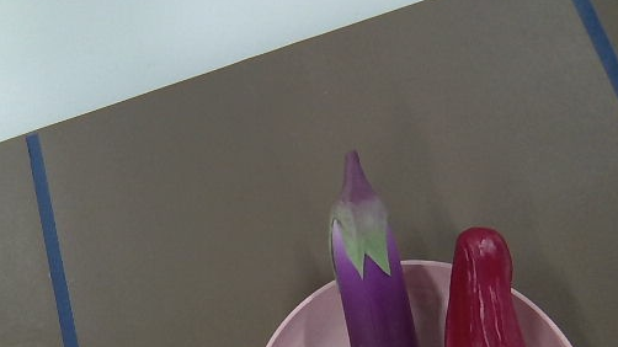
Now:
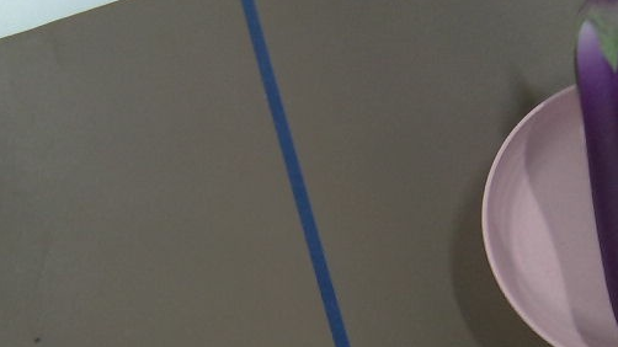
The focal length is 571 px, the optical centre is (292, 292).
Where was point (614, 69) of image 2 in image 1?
[361, 274]
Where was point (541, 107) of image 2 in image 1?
[310, 299]
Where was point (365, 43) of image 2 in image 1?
[151, 216]
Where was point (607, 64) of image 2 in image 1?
[354, 269]
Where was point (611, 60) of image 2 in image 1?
[356, 265]
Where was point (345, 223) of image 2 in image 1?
out of view
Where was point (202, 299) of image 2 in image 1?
out of view
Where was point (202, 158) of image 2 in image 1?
out of view
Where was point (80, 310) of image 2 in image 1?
out of view
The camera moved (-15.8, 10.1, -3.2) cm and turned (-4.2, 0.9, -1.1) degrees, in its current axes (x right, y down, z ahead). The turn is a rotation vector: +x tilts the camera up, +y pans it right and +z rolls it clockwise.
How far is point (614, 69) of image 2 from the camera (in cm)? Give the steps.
In image 1: (361, 274)
Lens distortion: small
With the camera's turn undone = (361, 274) rotated by (4.2, -0.9, 1.1) degrees = (353, 233)
Shift in x = 353 − 614 = -261 px
Pixels from centre = 353 − 292 = 61 px
Depth = (focal length × move right − pixels from centre × move ahead) ÷ shift = (571 × (-15.8) − 61 × (-3.2)) ÷ (-261) = (-9021.8 − (-195.2)) ÷ (-261) = -8826.6 ÷ (-261) = 33.8 cm
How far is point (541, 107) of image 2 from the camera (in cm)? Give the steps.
In image 1: (310, 299)
Lens distortion: small
With the camera's turn undone = (310, 299) rotated by (4.2, -0.9, 1.1) degrees = (301, 257)
Shift in x = 301 − 541 = -240 px
Pixels from centre = 301 − 292 = 9 px
Depth = (focal length × move right − pixels from centre × move ahead) ÷ shift = (571 × (-15.8) − 9 × (-3.2)) ÷ (-240) = (-9021.8 − (-28.8)) ÷ (-240) = -8993 ÷ (-240) = 37.5 cm
